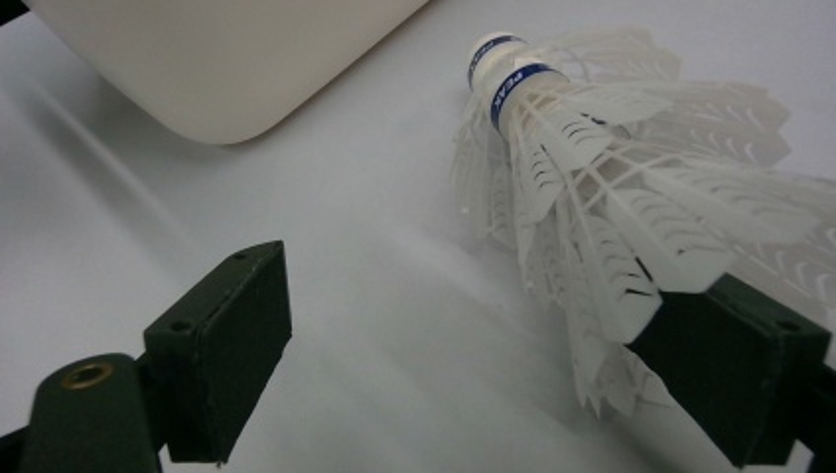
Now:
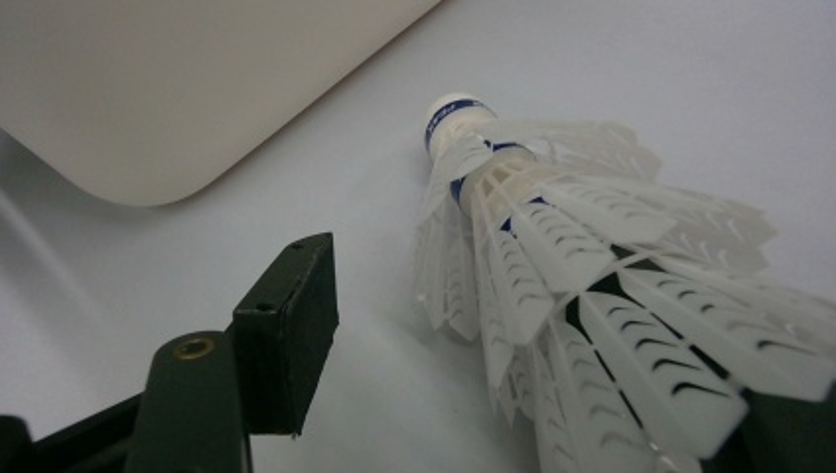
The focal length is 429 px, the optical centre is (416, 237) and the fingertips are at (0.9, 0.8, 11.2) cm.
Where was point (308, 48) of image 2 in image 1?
out of view
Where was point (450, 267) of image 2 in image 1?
[494, 188]
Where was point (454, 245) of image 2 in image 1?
[498, 170]
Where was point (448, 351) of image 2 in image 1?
[493, 258]
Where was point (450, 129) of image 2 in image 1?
[489, 63]
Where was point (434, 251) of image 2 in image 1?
[478, 173]
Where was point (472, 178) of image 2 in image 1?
[508, 105]
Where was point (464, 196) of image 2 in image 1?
[502, 123]
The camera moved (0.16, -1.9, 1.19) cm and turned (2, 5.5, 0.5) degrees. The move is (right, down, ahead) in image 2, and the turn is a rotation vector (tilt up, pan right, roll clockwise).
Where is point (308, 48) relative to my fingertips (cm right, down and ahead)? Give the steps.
Same point in image 1: out of view, so can't triangulate
Depth ≈ 16.0 cm
Right of the camera = (x - centre x) · depth / focal length = (308 - 416) · 16.0 / 429 = -4.0 cm
Down from the camera = (y - centre y) · depth / focal length = (48 - 237) · 16.0 / 429 = -7.0 cm
From the fingertips = (right, down, depth) - fingertips = (-4.0, -7.0, 16.0) - (0.9, 0.8, 11.2) = (-4.9, -7.8, 4.8) cm
Between the fingers? no
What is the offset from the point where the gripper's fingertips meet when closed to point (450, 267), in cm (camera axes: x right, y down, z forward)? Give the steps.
Same point in image 1: (494, 188)
Lens distortion: small
Without the rotation = (494, 188) rotated by (-2, -5.5, -0.5) degrees = (452, 203)
Shift in y = 203 - 267 = -64 px
Pixels from centre = 203 - 237 = -34 px
Depth = (focal length · move down - pixels from centre · move ahead) / shift = (429 · (-1.9) - (-34) · 1.19) / (-64) = (-815.1 - (-40.46)) / (-64) = -774.64 / (-64) = 12.1 cm
Right of the camera = (x - centre x) · depth / focal length = (450 - 416) · 12.1 / 429 = 1.0 cm
Down from the camera = (y - centre y) · depth / focal length = (267 - 237) · 12.1 / 429 = 0.8 cm
From the fingertips = (right, down, depth) - fingertips = (1.0, 0.8, 12.1) - (0.9, 0.8, 11.2) = (0.1, 0.0, 0.9) cm
Between the fingers? maybe
